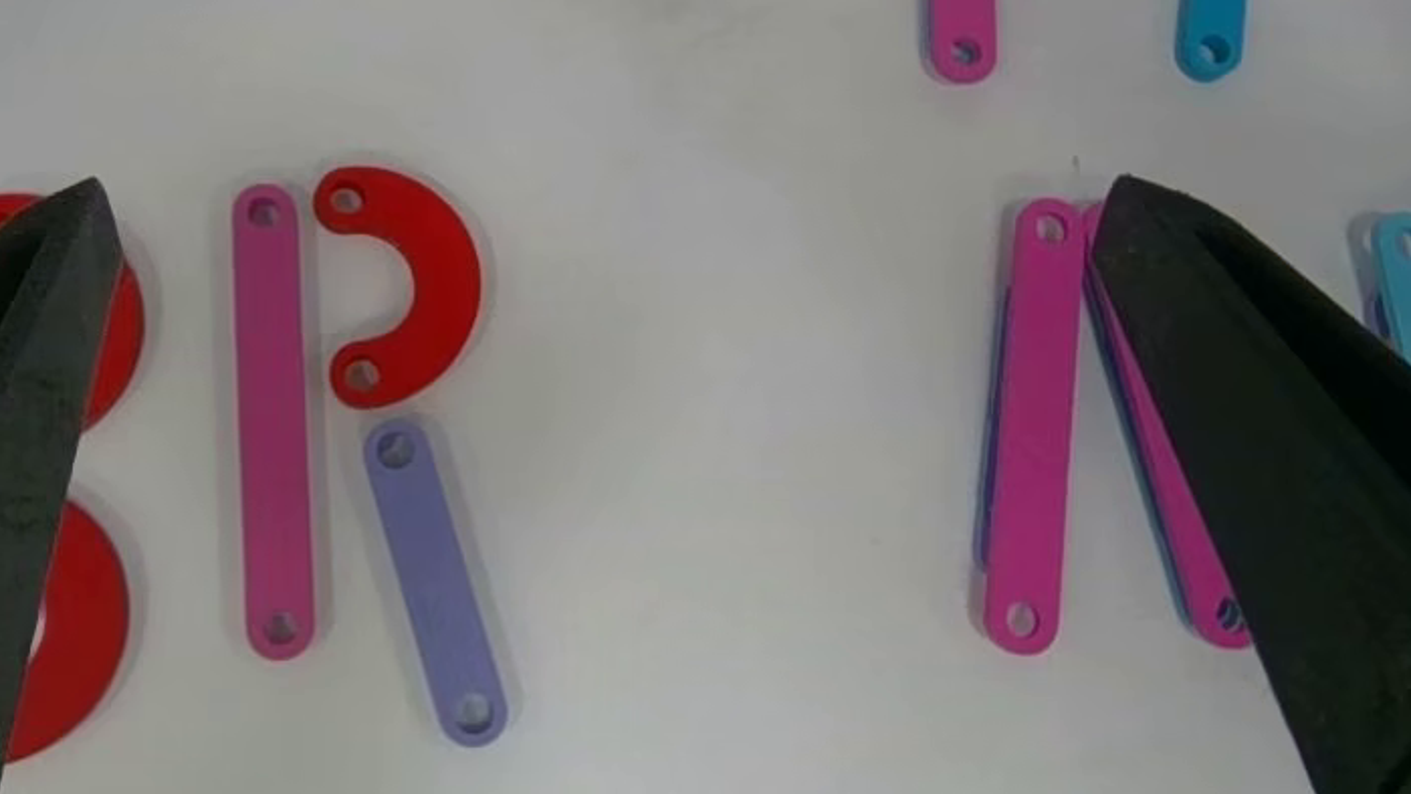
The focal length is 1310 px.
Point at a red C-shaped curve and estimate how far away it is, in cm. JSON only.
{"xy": [374, 201], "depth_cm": 37.4}
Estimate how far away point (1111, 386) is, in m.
0.380
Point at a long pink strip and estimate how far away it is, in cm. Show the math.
Pixel: (1038, 372)
Opposite edges: (1017, 653), (1051, 198)
Size in the image = sqrt((1051 - 1017)**2 + (653 - 198)**2) = 456 px
Physical size ~ 13.1 cm
Depth = focal length * physical size / size in the image = 1310 * 13.1 / 456 = 37.6 cm
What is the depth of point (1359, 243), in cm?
39.9
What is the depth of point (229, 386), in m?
0.360
